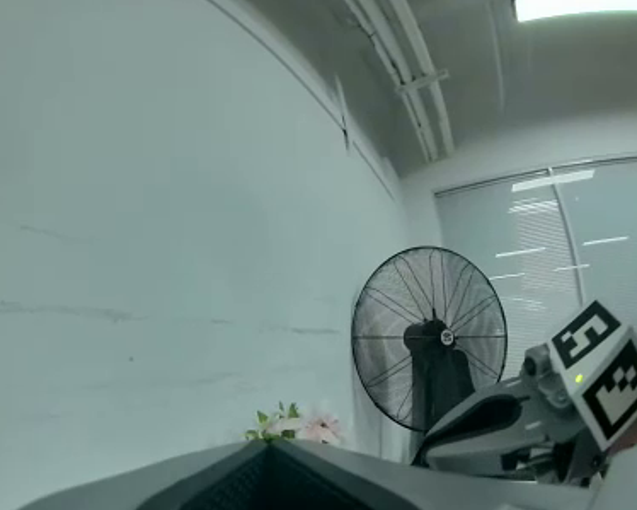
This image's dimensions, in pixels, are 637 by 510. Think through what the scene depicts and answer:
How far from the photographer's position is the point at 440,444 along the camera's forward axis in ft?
0.650

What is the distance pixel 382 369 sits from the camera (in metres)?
0.969

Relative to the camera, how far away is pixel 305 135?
0.994m

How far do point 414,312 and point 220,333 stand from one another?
2.904ft

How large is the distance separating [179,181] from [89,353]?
0.348m

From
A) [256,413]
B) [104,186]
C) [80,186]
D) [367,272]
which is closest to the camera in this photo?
[80,186]

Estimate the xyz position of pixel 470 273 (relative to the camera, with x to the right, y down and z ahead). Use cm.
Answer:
(68.7, 5.9, 113.7)

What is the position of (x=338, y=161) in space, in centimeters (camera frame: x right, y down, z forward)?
(9.7, -43.4, 122.8)

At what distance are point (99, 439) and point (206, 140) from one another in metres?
0.611

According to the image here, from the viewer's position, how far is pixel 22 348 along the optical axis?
6.53 inches

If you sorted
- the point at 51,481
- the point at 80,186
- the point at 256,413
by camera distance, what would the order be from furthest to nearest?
the point at 256,413
the point at 80,186
the point at 51,481

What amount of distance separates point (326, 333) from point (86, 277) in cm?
65.6

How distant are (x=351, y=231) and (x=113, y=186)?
36.79 inches

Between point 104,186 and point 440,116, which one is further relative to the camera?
point 440,116

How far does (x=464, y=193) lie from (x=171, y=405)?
2650 mm

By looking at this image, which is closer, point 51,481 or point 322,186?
point 51,481

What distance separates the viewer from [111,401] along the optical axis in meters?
0.238

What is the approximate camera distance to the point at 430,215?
7.759ft

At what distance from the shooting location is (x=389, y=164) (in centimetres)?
238.8

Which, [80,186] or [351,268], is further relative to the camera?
[351,268]

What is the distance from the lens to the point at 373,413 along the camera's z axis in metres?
1.011

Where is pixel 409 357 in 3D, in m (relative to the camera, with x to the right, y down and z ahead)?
(0.413, 0.426, 1.072)

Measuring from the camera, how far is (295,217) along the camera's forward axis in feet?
2.551
